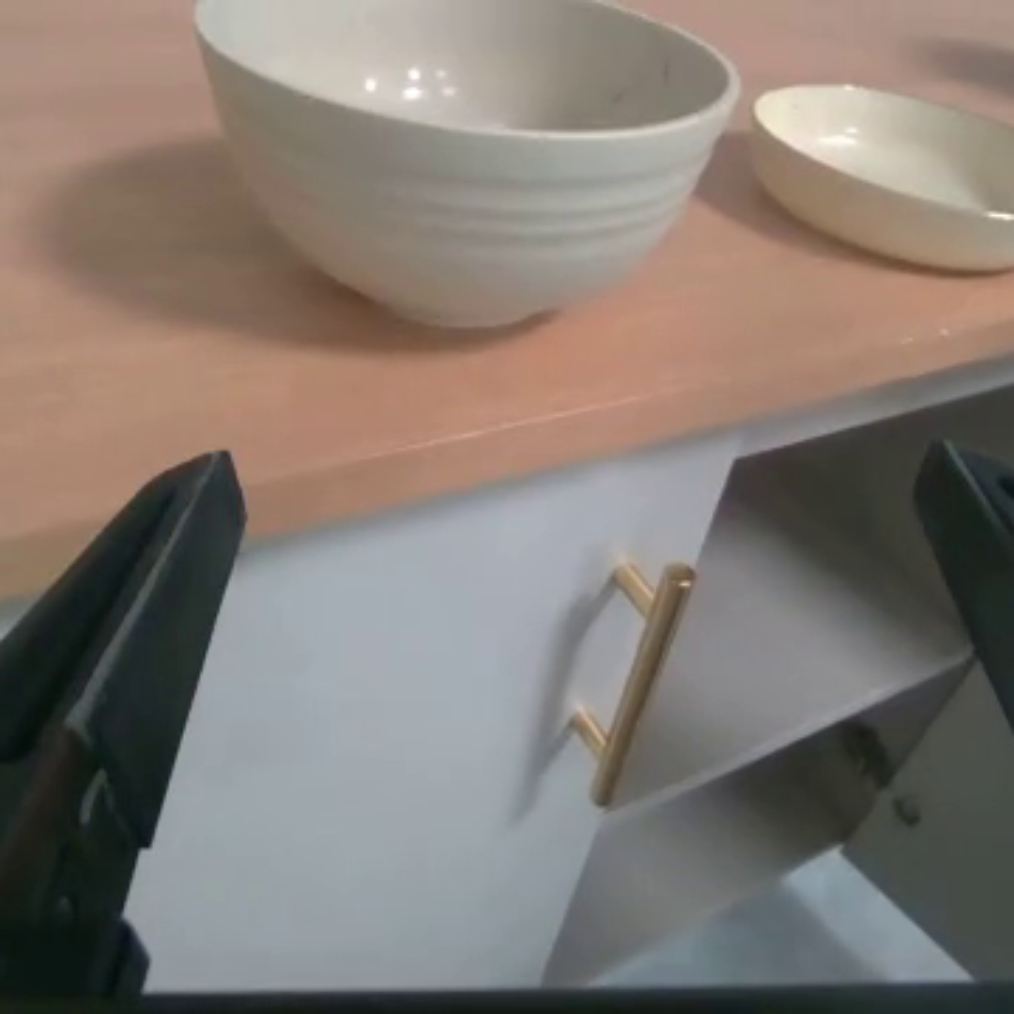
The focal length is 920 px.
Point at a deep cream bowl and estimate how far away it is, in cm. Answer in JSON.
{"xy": [466, 164], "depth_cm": 19.3}
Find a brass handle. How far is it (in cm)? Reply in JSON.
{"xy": [660, 601], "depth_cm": 30.8}
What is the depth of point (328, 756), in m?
0.276
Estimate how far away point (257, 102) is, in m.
0.200
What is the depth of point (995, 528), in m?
0.109
